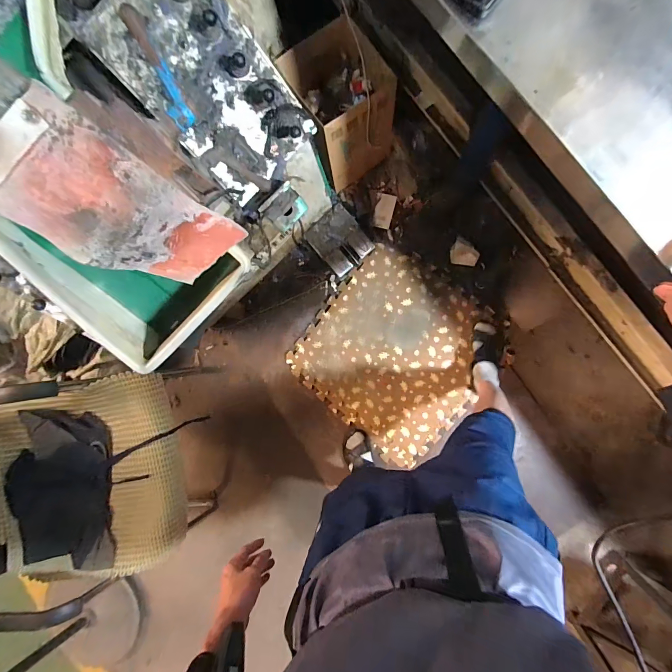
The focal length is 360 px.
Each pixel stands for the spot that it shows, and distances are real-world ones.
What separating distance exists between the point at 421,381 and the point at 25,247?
1101mm

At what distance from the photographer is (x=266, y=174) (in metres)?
0.742

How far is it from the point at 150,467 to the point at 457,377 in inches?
39.72

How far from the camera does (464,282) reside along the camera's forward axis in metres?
1.267

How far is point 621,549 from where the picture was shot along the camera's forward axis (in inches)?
44.63

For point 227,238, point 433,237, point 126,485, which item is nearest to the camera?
point 227,238

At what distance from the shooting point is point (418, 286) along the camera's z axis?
1281 millimetres

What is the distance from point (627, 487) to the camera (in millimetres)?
1143

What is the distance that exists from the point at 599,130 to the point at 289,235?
89.5 cm

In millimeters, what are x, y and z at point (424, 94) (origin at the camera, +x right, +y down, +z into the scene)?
(269, -728, 1092)

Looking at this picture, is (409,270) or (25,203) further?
(409,270)

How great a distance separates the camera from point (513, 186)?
3.379ft

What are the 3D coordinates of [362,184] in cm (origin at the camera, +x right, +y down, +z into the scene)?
(9.7, -54.9, 131.1)

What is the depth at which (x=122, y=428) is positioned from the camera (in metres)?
1.029

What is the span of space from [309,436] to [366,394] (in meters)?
0.322

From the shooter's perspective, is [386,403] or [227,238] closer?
[227,238]

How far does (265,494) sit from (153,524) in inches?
21.75

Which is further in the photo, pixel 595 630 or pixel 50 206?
pixel 595 630

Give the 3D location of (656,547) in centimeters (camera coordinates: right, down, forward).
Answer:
(99.7, 65.7, 108.1)

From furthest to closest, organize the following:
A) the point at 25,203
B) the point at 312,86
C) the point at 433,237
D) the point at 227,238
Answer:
the point at 433,237
the point at 312,86
the point at 227,238
the point at 25,203

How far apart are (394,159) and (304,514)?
4.637 feet

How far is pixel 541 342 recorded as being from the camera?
1.240 meters

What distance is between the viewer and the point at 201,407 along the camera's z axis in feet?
5.012
